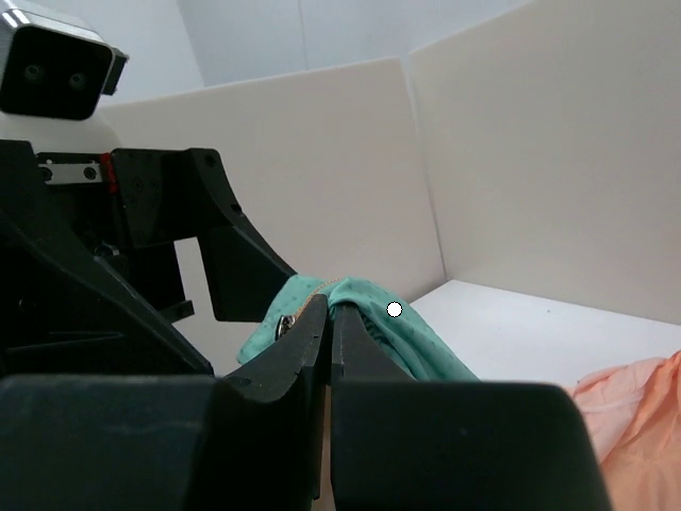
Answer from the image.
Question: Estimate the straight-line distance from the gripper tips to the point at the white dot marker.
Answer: 22 mm

